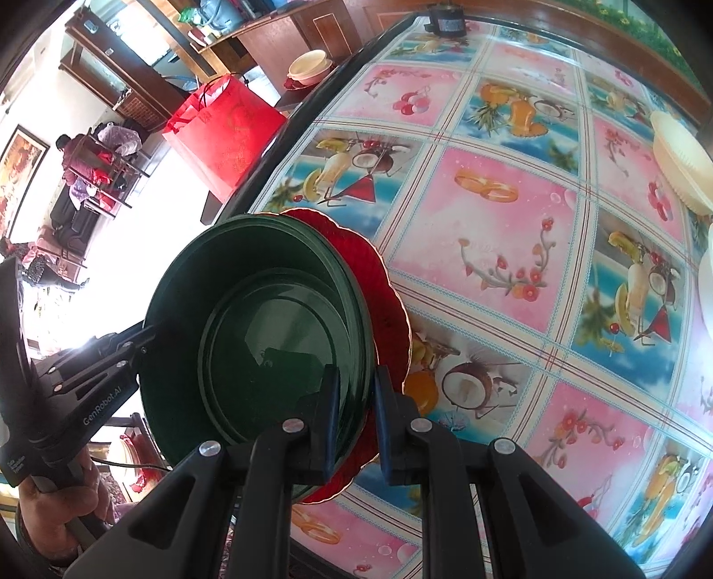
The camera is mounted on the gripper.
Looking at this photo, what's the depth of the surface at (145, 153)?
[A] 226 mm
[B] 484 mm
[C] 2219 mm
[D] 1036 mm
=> [C]
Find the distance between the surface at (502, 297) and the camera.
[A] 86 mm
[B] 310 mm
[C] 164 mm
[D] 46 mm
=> [C]
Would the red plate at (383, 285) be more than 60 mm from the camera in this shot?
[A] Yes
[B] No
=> [A]
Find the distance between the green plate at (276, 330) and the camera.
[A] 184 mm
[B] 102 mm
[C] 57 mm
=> [A]
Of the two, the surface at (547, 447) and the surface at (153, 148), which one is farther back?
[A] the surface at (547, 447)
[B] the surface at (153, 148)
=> [B]
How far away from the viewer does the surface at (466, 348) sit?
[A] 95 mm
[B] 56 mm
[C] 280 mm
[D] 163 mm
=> [D]
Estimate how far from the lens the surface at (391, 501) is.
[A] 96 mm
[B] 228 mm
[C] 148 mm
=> [C]
